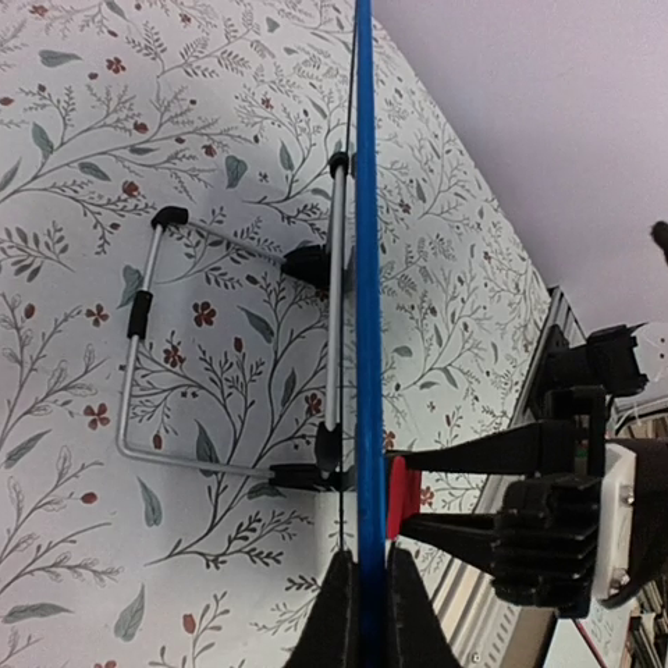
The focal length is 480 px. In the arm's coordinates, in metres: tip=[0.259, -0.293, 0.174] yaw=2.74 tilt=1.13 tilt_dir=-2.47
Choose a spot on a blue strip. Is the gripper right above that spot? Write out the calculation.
Blue strip: pixel (369, 404)
Going straight down, the gripper lands at: (128, 540)
Offset right in the picture ≈ -0.009 m, ignoring height (the point only appears right of the landing spot because of the viewpoint)
Offset up in the picture ≈ 0.034 m
Picture right, in the arm's axes = (cos(yaw), sin(yaw)) = (cos(2.74), sin(2.74)) = (-0.920, 0.391)
Picture up, in the arm's axes = (-sin(yaw), cos(yaw)) = (-0.391, -0.920)
Move = offset right × picture right + offset up × picture up = -0.009 × (-0.920, 0.391) + 0.034 × (-0.391, -0.920) = (-0.005, -0.035) m
Goal = tip + move = (0.259, -0.293) + (-0.005, -0.035) = (0.254, -0.328) m
Distance to move = √((-0.005)² + (-0.035)²) = 0.035 m
Lined up (within 0.02 m)? 0.035 ≥ 0.02, so no
